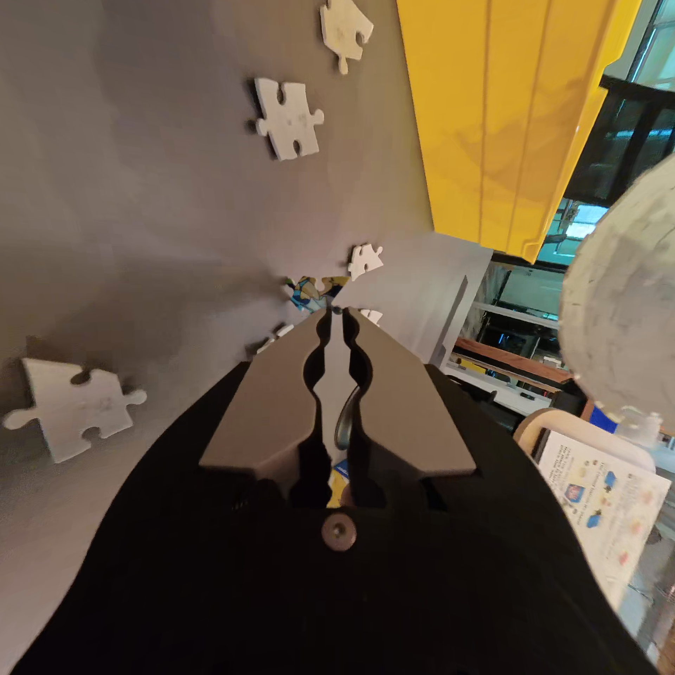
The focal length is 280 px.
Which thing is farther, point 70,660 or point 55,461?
point 55,461

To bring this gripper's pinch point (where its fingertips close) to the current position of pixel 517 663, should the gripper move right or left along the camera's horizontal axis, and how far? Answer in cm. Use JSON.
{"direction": "right", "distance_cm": 2.3}

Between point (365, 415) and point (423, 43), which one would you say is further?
point (423, 43)

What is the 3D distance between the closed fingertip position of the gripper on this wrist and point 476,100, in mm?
157

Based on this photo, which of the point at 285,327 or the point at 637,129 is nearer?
the point at 285,327

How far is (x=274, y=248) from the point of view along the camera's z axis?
14.5 centimetres

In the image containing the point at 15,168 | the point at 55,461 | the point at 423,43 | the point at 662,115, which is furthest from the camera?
the point at 662,115

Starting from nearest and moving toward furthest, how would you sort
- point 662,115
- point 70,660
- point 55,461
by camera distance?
point 70,660 < point 55,461 < point 662,115

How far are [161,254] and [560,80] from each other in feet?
0.679

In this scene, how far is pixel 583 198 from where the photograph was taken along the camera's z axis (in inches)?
33.76

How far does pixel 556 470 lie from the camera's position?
32.9 cm

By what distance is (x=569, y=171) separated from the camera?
0.913ft

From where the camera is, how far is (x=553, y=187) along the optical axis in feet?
0.634

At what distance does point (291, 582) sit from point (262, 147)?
14.5 cm

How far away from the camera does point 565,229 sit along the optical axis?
15.626 ft

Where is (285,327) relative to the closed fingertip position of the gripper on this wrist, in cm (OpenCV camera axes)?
(-3.1, 0.9, 1.5)

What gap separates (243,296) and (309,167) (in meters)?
0.075

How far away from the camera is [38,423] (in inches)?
3.61

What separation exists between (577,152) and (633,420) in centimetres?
30.0

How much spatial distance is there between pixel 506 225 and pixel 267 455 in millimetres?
276

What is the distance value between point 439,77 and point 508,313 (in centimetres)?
417.4

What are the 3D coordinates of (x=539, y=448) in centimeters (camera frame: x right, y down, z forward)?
(22.8, 12.5, 31.9)

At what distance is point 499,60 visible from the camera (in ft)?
0.494

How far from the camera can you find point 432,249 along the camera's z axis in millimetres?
332

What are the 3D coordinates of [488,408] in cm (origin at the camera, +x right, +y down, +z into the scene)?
(100.4, 47.4, 188.8)

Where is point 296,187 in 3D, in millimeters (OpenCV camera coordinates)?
(-21, -76, 143)

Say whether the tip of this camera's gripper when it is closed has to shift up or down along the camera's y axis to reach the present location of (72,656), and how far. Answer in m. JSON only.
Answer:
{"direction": "down", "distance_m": 0.057}
